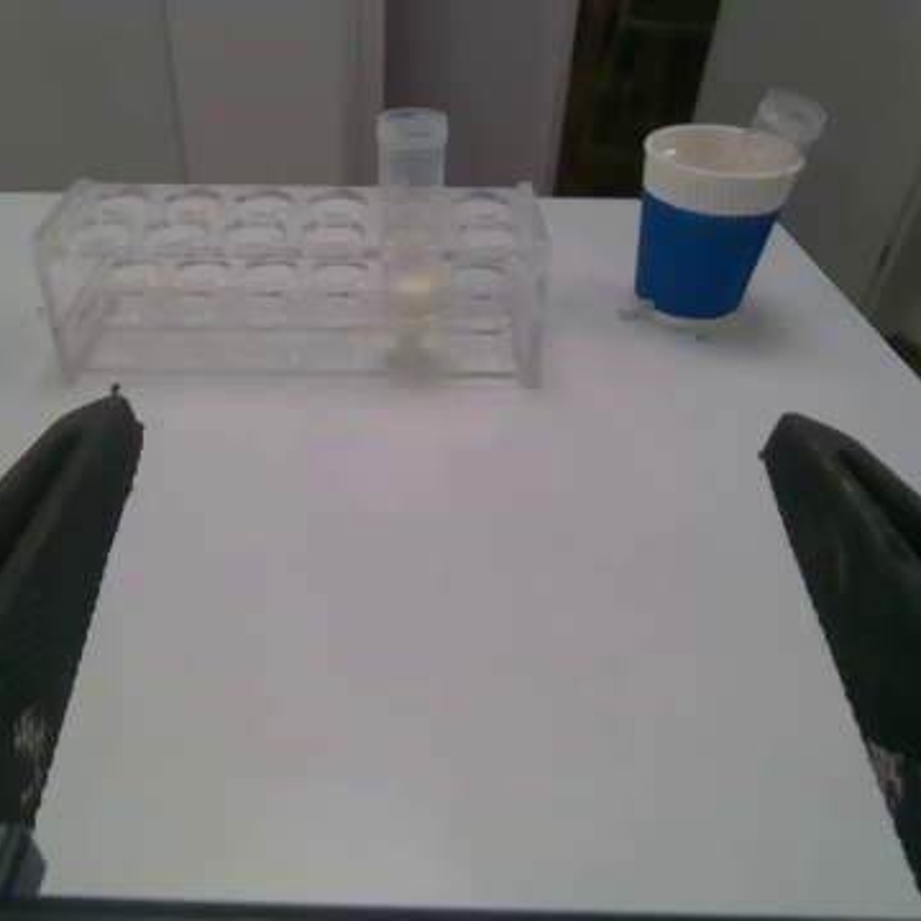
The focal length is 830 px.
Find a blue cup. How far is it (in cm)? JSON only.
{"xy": [722, 170], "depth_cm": 43.5}
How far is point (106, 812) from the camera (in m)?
0.244
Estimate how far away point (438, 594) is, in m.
0.309
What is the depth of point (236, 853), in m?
0.235
